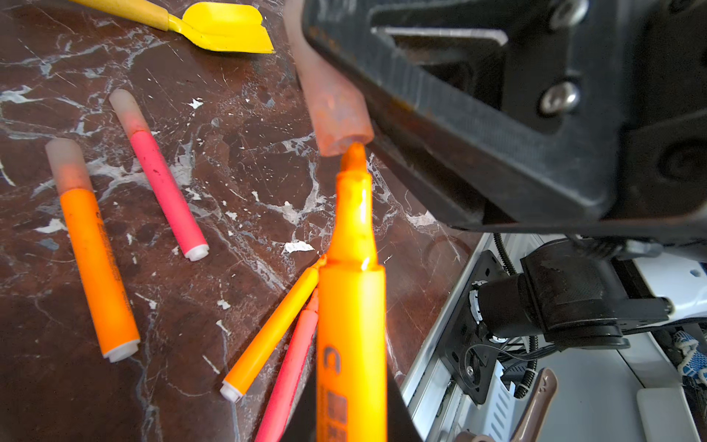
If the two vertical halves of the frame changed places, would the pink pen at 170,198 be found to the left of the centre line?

no

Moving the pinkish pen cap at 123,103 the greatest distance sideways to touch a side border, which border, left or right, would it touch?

right

